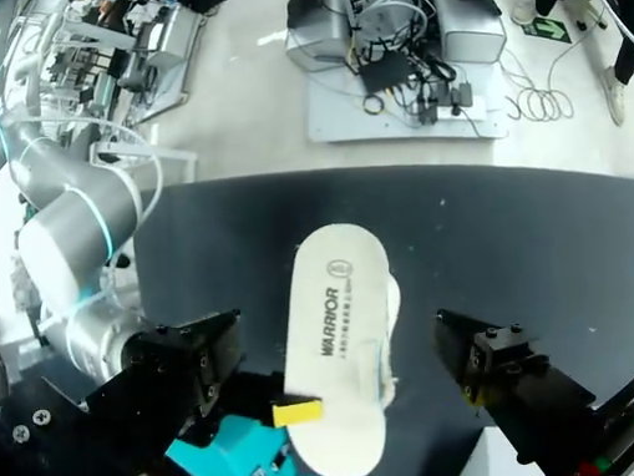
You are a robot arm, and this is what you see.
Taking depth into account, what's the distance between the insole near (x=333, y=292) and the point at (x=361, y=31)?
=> 91 cm
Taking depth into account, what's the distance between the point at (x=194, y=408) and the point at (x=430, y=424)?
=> 41 cm
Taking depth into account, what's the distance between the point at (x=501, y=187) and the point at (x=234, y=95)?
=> 144 cm
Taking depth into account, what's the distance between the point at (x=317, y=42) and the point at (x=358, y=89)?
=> 26 cm
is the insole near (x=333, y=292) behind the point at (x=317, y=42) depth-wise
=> no
